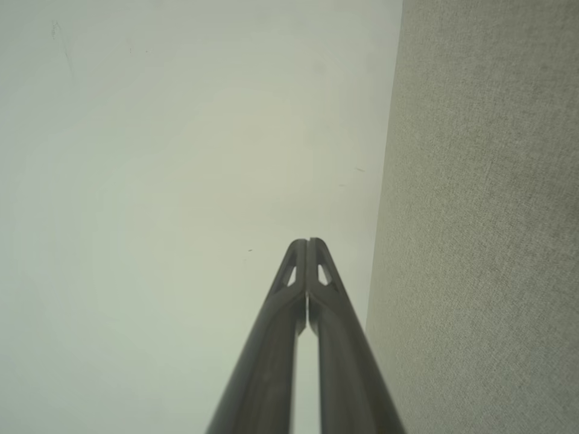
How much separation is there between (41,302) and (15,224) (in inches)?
5.24

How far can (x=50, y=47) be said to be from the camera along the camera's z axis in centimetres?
38.3

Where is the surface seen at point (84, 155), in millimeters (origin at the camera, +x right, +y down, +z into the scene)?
(-274, -82, 427)

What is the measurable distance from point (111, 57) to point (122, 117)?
70mm

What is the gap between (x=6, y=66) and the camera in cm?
38.8

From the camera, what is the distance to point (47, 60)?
0.39 metres

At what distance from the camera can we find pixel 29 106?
0.41m

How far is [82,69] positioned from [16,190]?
8.07 inches

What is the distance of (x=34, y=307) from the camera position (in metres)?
0.50

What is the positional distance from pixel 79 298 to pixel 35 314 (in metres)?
0.09

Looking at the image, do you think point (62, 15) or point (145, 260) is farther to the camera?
point (145, 260)

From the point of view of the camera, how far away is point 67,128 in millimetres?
415

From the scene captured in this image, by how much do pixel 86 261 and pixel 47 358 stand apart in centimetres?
22.0

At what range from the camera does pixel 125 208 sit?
440 mm

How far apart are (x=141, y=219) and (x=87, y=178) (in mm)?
87

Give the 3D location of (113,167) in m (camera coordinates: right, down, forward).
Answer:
(-0.236, -0.066, 0.425)

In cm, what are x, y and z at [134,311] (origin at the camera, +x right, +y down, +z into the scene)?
(-25.9, 15.9, 50.9)

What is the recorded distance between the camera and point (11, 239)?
0.47 meters

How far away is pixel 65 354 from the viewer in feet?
1.73
